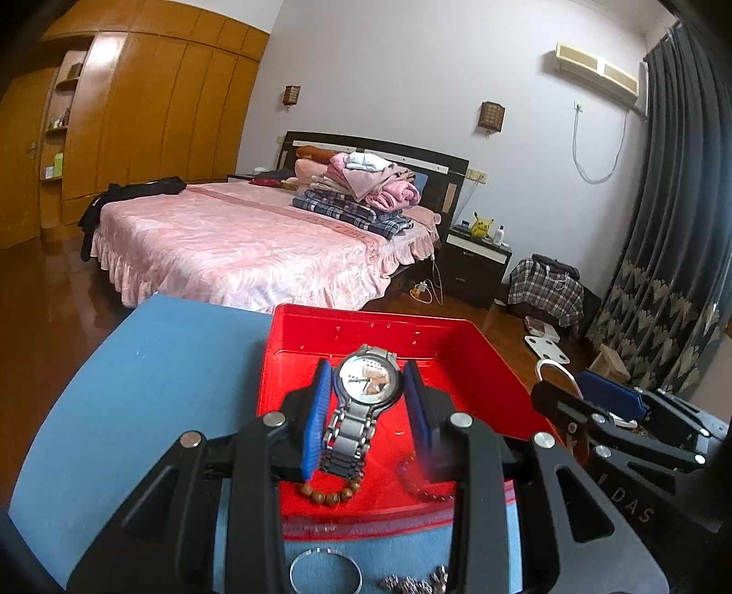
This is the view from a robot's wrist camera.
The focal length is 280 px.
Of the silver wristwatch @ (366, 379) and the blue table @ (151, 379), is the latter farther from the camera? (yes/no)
yes
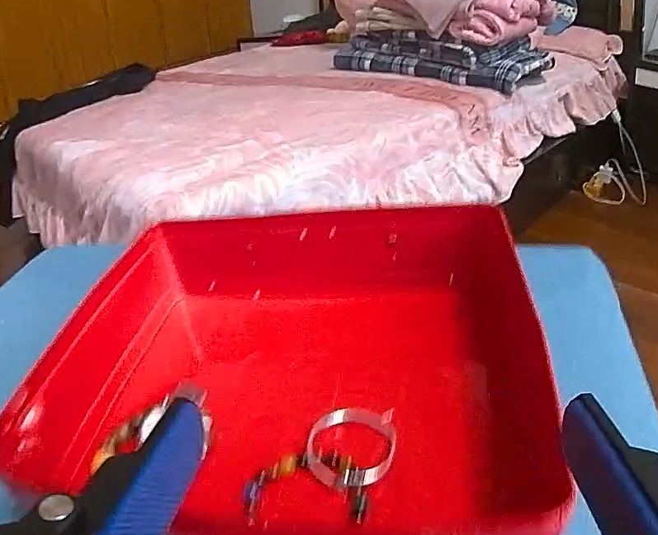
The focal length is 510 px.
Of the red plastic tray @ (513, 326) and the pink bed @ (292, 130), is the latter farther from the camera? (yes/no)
yes
